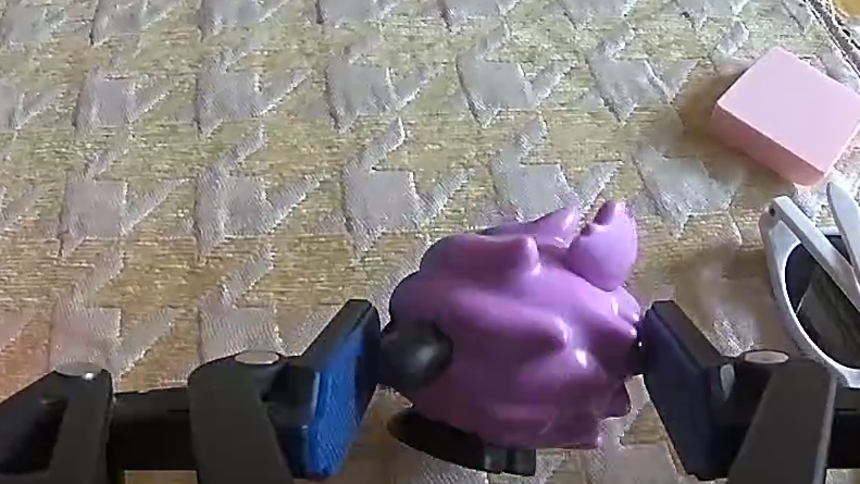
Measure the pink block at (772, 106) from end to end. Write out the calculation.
True span: about 4.1 cm
Endpoints: (733, 83), (845, 149)
Span in the image = sqrt((845 - 733)^2 + (149 - 83)^2) = 130 px
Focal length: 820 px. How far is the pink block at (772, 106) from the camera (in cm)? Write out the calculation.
Distance from the camera = focal length * true span / span in the image = 820 * 4.1 / 130 = 25.9 cm
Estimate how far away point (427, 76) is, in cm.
26.4
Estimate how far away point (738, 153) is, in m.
0.249
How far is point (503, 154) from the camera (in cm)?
24.4
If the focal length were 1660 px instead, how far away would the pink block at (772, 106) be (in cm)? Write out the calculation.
Distance from the camera = focal length * true span / span in the image = 1660 * 4.1 / 130 = 52.4 cm
